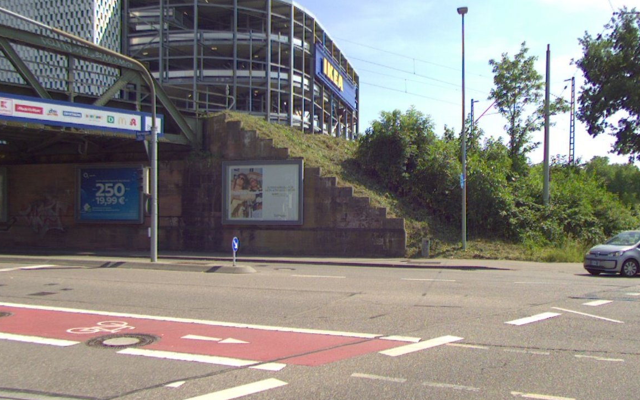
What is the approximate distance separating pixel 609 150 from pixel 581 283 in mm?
39115

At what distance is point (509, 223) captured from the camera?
25137 mm

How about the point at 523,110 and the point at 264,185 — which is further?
the point at 523,110

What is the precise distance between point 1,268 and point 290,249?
38.4 ft

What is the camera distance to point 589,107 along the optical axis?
46.4m

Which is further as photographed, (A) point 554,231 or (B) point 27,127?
(A) point 554,231

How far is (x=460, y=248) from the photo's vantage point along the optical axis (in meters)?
23.3

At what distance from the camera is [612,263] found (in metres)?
16.8

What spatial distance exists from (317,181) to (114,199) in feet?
34.0

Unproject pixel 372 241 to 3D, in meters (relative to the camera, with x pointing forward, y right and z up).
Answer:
(23.47, 2.27, -1.73)

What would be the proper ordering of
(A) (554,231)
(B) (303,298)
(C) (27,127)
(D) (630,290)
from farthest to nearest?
1. (A) (554,231)
2. (C) (27,127)
3. (D) (630,290)
4. (B) (303,298)

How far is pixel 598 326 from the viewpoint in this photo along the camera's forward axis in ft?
26.0

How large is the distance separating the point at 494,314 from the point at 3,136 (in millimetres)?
26379

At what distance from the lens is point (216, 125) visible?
86.4 feet

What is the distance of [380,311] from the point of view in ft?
29.8

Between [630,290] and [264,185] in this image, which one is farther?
[264,185]

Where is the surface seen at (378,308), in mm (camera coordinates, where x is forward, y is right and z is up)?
(9460, 1015, -1813)

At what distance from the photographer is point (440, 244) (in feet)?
77.1

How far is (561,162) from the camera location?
126 ft

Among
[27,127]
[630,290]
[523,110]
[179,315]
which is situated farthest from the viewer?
[523,110]

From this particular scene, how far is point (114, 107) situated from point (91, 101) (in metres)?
1.18

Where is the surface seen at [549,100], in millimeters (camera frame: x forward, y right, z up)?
(26805, 11042, 4608)

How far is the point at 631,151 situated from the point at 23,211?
154 feet
